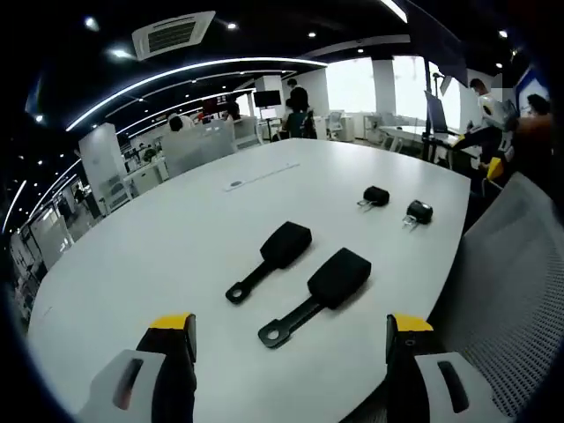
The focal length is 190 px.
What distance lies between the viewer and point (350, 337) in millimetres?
169

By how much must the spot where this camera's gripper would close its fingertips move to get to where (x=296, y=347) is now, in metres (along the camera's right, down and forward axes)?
(0.003, 0.072, 0.051)

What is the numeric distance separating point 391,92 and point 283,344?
5.04 m

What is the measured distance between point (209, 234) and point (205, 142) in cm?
94.0

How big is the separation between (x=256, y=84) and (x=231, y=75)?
2.871 ft

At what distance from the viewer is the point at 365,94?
12.065 ft

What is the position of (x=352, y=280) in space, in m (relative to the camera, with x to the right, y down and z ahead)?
(0.072, 0.065, 0.200)

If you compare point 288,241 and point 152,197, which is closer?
point 288,241

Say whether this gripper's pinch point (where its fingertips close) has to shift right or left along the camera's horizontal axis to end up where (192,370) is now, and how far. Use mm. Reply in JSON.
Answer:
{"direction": "left", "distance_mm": 45}

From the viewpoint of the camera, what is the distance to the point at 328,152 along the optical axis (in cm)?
78.6

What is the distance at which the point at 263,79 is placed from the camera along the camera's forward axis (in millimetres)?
4242

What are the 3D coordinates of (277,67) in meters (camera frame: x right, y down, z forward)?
(-0.382, -4.547, 3.981)

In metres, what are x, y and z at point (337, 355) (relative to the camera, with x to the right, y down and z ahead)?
(0.049, 0.135, 0.153)

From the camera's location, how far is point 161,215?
0.45m

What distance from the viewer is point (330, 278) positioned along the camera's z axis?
21.4 cm

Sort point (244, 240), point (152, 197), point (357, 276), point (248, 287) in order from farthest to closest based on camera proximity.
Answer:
1. point (152, 197)
2. point (244, 240)
3. point (248, 287)
4. point (357, 276)

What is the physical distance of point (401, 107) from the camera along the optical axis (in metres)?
3.21

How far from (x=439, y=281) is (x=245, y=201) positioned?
0.43 m

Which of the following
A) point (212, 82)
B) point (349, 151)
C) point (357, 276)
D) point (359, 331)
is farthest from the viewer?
point (212, 82)

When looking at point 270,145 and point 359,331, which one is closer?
point 359,331

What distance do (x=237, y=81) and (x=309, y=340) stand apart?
6897 millimetres

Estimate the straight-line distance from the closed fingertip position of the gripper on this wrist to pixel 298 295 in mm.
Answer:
112

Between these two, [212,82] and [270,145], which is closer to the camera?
[270,145]

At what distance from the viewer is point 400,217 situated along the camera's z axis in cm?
33.5

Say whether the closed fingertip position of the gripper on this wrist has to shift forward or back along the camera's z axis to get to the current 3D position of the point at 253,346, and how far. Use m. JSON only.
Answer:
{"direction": "forward", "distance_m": 0.055}

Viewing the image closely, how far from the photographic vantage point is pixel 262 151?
92.6 centimetres

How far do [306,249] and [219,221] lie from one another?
207 mm
